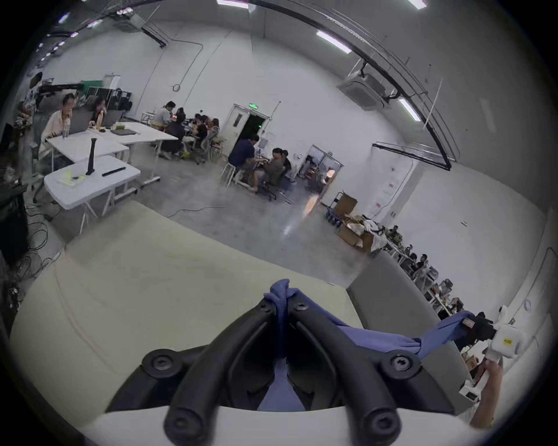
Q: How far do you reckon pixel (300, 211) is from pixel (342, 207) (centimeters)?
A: About 160 cm apart.
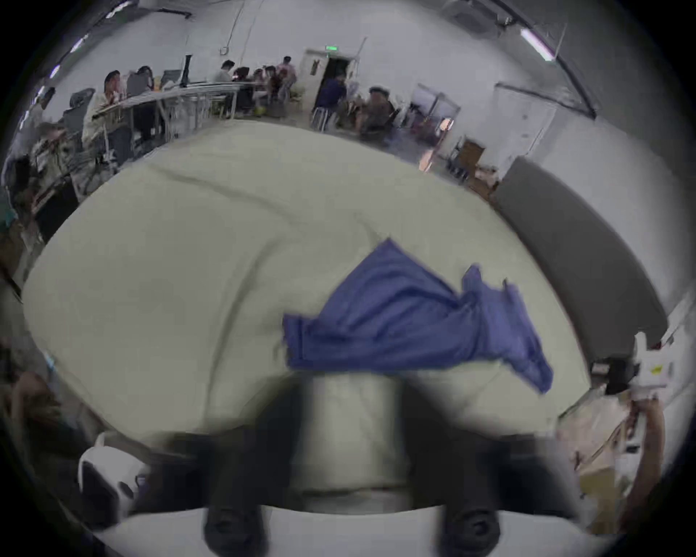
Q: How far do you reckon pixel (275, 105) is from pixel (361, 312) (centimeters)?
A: About 477 cm apart.
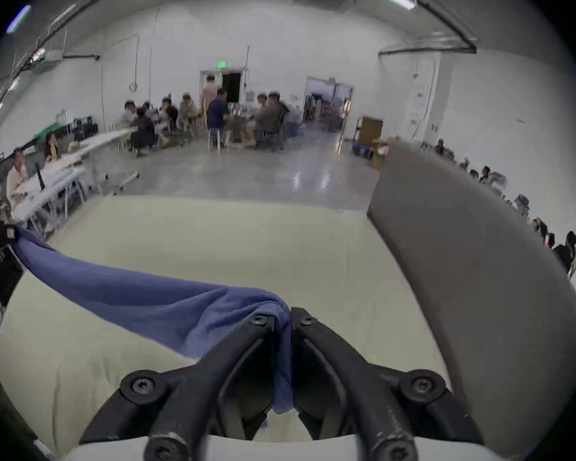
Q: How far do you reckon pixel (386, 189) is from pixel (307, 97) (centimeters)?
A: About 605 cm apart.
